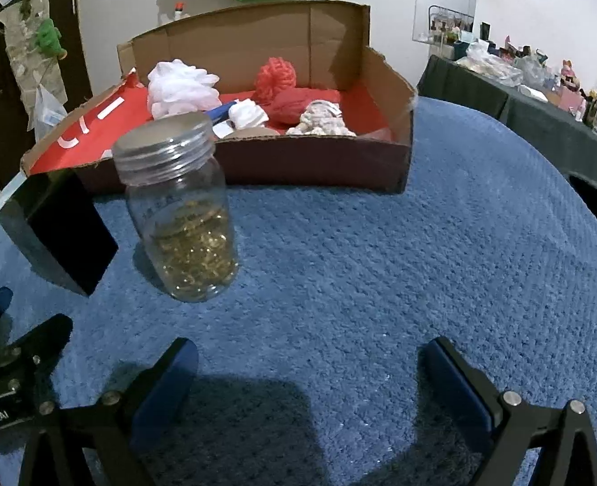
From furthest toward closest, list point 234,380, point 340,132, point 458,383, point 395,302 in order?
point 340,132, point 395,302, point 234,380, point 458,383

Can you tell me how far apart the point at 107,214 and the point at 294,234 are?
0.497ft

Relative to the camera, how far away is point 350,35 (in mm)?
284

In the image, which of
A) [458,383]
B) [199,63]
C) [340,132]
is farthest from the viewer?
[199,63]

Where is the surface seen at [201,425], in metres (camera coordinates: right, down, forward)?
(-0.037, 0.067, 0.082)

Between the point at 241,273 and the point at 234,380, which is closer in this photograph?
the point at 234,380

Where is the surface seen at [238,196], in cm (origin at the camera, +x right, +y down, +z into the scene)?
(-3.9, -3.0, 17.4)

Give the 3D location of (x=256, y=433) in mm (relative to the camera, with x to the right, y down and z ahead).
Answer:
(-16, 68, 80)

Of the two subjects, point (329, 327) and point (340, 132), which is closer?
point (329, 327)

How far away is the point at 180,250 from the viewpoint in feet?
0.341

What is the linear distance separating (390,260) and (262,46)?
0.345m

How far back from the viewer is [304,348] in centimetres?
10.4

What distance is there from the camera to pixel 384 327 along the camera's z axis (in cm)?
10.9

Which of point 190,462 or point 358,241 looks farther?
point 358,241

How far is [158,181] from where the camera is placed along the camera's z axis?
0.082 m

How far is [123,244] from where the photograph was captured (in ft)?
0.500

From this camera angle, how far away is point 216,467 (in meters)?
0.070

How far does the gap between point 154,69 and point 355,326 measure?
0.352 m

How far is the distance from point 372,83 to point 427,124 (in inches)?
3.53

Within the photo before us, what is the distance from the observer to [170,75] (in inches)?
9.76

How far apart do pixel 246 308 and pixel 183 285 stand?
31mm

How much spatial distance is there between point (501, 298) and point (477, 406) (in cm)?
8.0

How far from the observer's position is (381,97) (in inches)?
7.90
